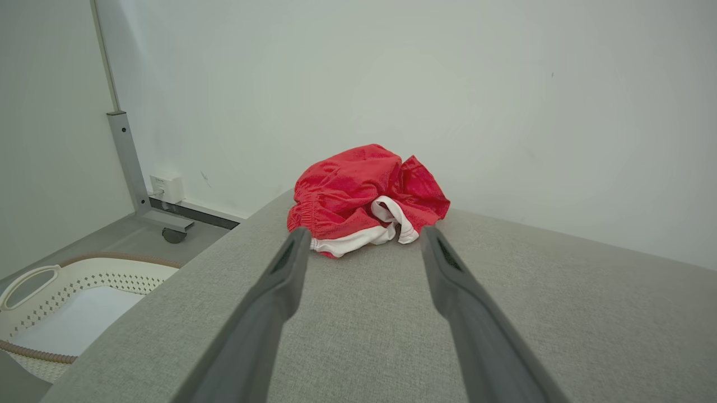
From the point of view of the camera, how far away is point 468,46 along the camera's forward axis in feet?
1.794

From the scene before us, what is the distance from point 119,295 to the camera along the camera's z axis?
580 mm

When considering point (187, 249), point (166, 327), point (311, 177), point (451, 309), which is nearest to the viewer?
point (451, 309)

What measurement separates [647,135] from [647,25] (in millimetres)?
203

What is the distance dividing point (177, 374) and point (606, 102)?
30.60 inches

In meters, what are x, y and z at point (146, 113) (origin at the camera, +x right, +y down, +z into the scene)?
(-0.664, -0.316, 0.829)

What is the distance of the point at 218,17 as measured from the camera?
2.137 feet

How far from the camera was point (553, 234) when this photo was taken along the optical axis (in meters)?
0.428

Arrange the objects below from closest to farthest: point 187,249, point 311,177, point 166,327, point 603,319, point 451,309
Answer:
point 451,309 → point 166,327 → point 603,319 → point 311,177 → point 187,249

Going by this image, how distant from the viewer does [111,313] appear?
54.4 centimetres

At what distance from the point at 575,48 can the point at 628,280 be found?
0.442 metres

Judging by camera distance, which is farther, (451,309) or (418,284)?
(418,284)

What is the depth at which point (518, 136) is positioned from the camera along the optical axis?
58.7cm

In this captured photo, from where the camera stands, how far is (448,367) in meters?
0.211

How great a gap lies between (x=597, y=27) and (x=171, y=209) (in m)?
1.226

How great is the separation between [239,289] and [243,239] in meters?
0.099

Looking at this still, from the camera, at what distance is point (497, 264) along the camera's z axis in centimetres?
32.6

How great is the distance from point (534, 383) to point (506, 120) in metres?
0.643

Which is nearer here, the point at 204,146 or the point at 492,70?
the point at 492,70

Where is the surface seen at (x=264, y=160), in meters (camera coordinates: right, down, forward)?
(-0.272, -0.155, 0.785)

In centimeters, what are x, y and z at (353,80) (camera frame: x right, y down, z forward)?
(-1.3, -30.9, 63.0)

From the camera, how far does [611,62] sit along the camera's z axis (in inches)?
19.42
